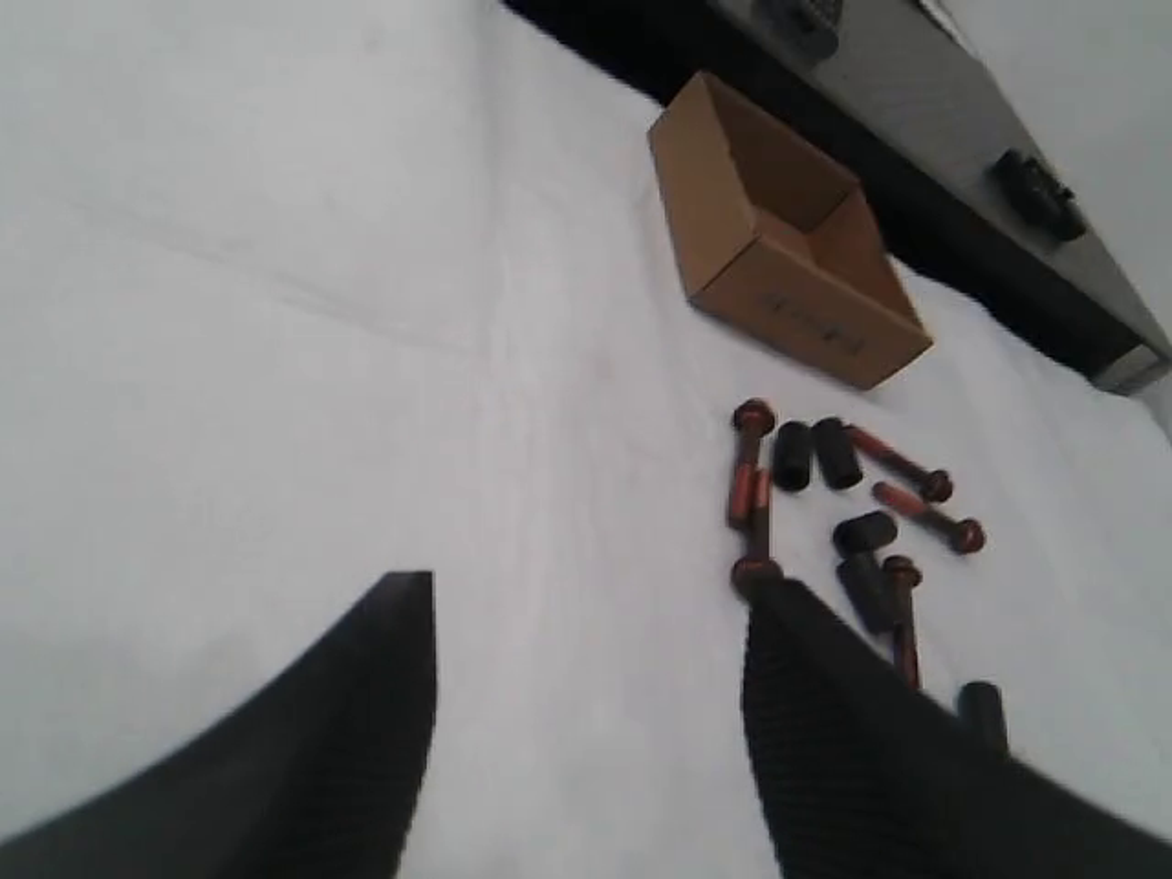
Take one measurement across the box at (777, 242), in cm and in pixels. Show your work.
Real size ≈ 19.4 cm
Edges: (652, 153), (926, 349)
Apparent size = √((926 − 652)² + (349 − 153)²) = 337 px
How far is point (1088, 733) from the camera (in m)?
0.465
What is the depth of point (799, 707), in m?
0.096
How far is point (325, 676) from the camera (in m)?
0.088
